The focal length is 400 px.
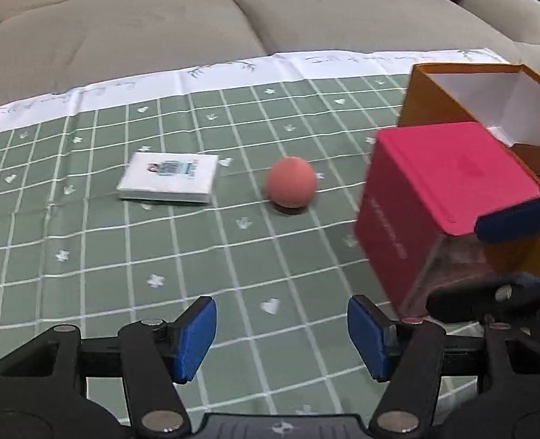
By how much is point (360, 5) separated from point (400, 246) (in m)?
0.760

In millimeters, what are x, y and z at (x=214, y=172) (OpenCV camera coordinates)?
(-57, -48, 412)

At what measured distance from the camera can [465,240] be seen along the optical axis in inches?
9.68

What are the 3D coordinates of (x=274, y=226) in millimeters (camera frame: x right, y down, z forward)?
(4, 6, 385)

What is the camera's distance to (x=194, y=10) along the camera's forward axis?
0.787 m

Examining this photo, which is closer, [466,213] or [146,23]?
[466,213]

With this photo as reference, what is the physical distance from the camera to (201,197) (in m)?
0.392

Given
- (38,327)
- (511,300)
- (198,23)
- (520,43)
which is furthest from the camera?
(520,43)

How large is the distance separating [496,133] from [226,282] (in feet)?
1.447

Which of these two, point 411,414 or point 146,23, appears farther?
point 146,23

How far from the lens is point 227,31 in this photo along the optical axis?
2.356ft

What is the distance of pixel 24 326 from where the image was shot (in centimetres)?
29.7

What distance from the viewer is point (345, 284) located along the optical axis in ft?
1.124

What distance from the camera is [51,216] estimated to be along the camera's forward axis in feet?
1.260

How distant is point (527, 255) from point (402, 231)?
0.129 meters

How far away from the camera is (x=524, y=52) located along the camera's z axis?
0.849 m

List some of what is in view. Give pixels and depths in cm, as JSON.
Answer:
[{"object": "red-lidded box", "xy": [444, 185], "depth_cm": 26.3}, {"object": "white packet", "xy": [169, 184], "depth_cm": 39.2}, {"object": "orange box", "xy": [495, 102], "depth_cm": 48.3}, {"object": "pink ball", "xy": [291, 188], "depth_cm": 37.9}, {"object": "green checked tablecloth", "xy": [65, 238], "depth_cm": 36.6}, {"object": "beige sofa", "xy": [152, 22], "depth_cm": 74.2}]

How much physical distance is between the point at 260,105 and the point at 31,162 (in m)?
0.315
